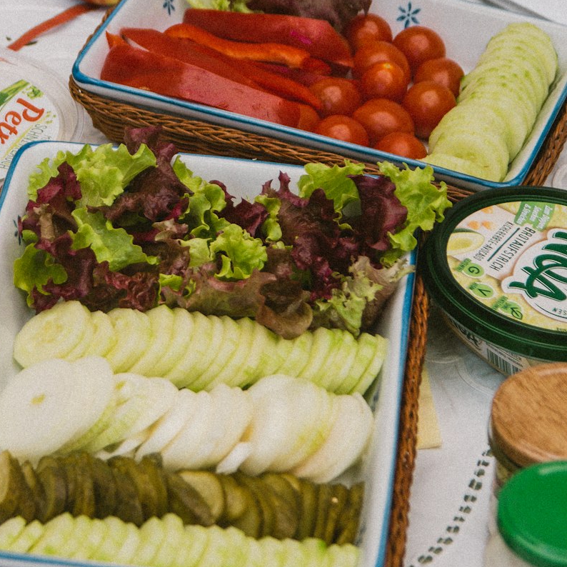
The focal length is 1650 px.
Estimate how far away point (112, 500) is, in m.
0.721
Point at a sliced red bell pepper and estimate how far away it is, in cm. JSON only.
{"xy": [198, 85], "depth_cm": 90.2}
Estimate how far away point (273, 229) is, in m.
0.818
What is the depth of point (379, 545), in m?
0.688
